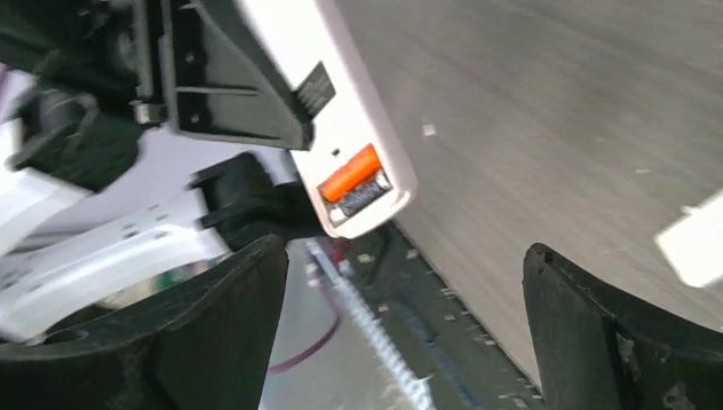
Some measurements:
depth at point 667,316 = 83 mm
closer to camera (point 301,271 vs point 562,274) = point 562,274
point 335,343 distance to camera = 595 mm
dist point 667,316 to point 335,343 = 538 mm
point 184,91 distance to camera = 243 mm
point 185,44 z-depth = 243 mm
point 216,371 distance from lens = 101 mm
